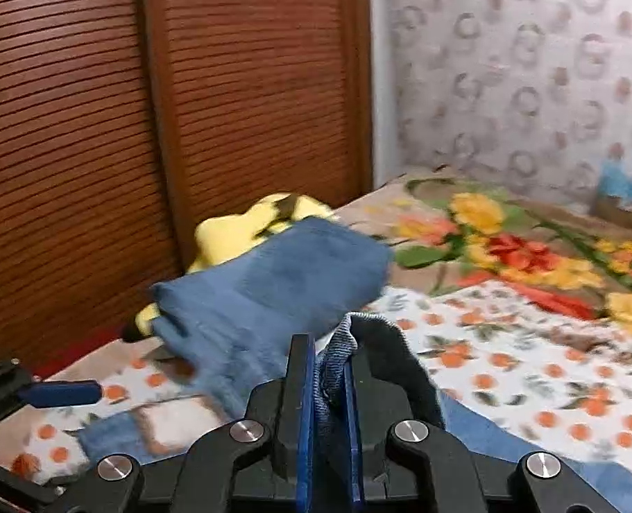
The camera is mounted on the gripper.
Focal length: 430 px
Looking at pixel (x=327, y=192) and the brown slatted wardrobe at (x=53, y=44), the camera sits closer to the brown slatted wardrobe at (x=53, y=44).
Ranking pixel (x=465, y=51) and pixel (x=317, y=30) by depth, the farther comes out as pixel (x=465, y=51).
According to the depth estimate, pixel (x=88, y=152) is 815 millimetres from the camera.
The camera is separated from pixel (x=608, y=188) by 1513 millimetres.
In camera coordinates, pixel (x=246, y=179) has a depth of 1113 millimetres.
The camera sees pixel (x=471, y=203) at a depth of 1234 millimetres.
